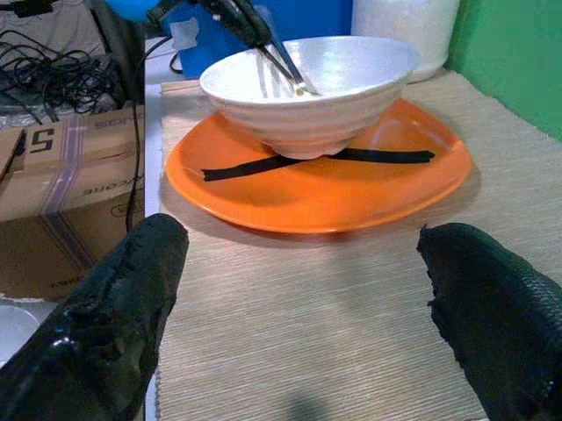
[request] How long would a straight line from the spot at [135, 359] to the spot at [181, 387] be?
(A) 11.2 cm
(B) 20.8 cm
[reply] A
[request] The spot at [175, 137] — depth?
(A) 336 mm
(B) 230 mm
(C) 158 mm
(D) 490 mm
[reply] A
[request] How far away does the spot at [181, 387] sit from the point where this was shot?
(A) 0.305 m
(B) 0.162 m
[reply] B
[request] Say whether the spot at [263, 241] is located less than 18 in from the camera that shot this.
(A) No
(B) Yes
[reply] B
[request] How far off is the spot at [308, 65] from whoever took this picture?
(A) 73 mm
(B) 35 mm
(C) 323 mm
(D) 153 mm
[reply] C
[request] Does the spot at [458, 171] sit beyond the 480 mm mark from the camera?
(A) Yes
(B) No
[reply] B
